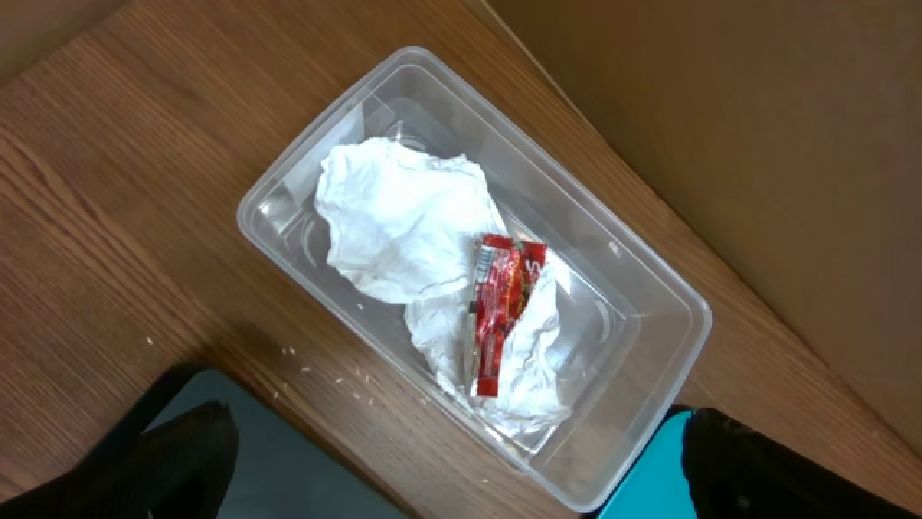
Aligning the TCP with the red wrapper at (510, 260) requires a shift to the right.
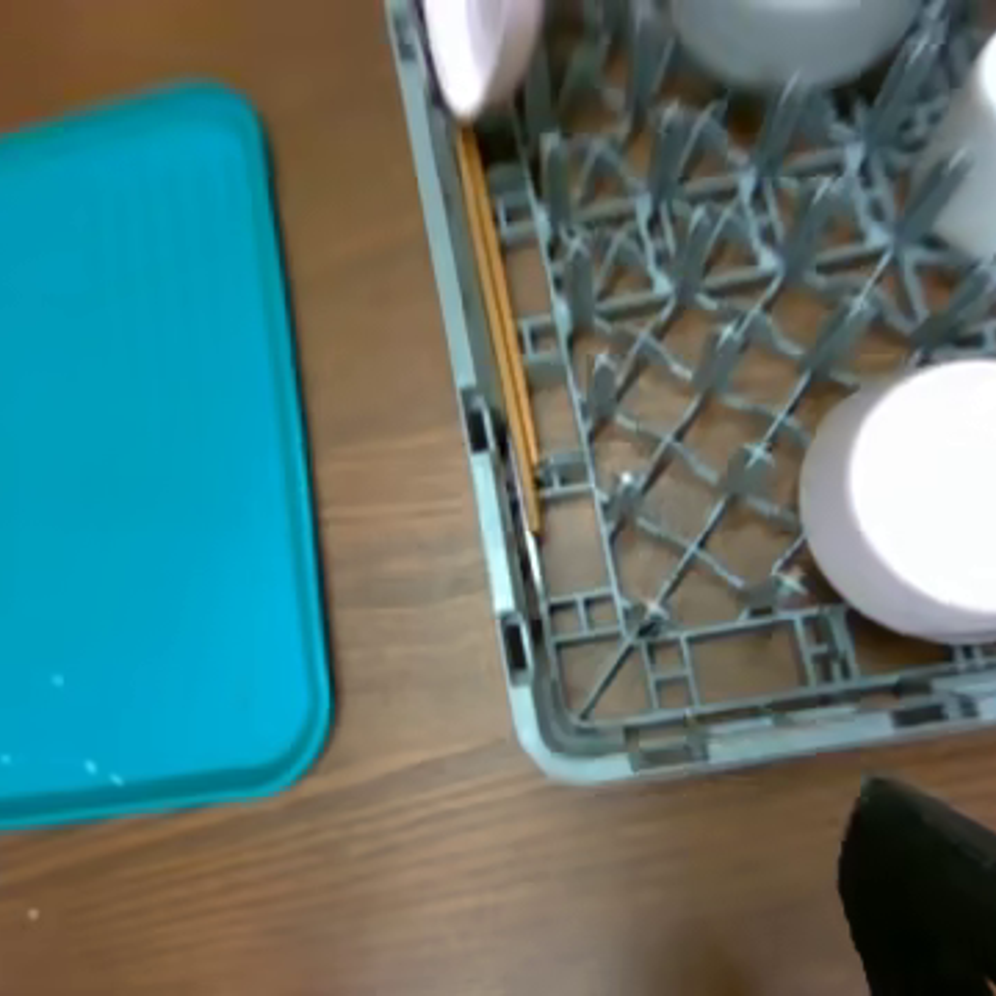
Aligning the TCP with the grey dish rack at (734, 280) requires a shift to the right.
